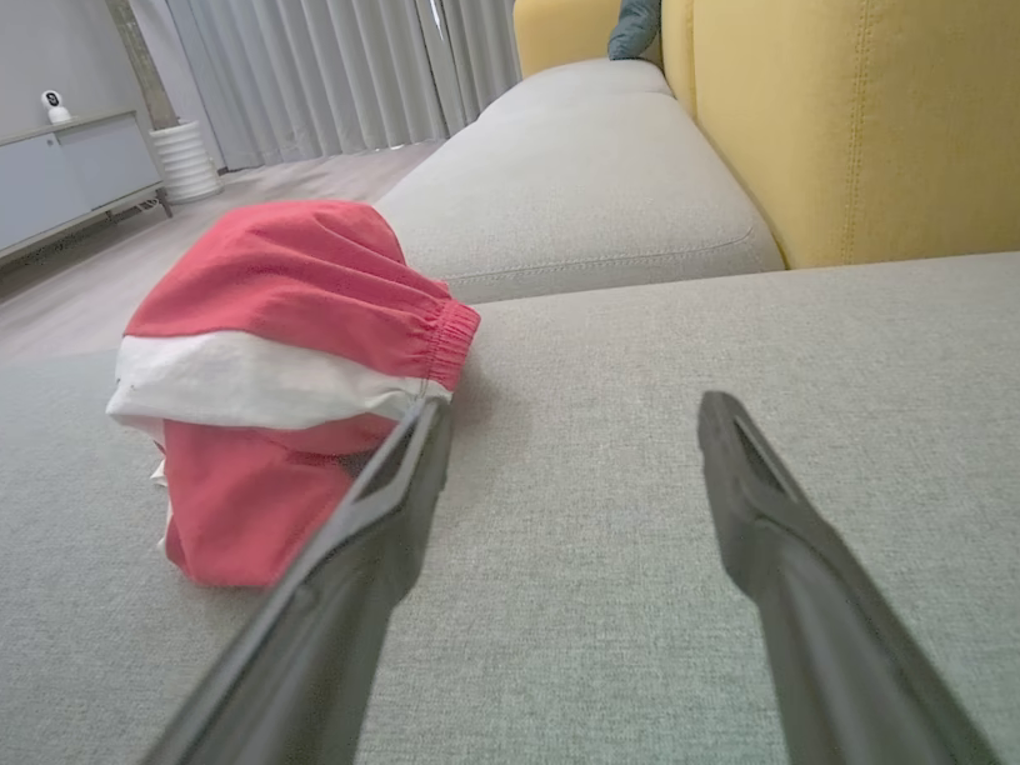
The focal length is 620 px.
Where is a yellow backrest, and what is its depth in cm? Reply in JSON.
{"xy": [945, 60], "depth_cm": 45.6}
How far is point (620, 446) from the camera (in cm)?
26.8
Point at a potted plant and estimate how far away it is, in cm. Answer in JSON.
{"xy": [190, 179], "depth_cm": 313.2}
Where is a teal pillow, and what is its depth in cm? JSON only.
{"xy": [634, 31], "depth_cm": 217.1}
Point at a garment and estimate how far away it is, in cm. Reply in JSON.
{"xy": [295, 335], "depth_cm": 23.7}
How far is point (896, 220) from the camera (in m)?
0.524
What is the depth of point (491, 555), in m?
0.228
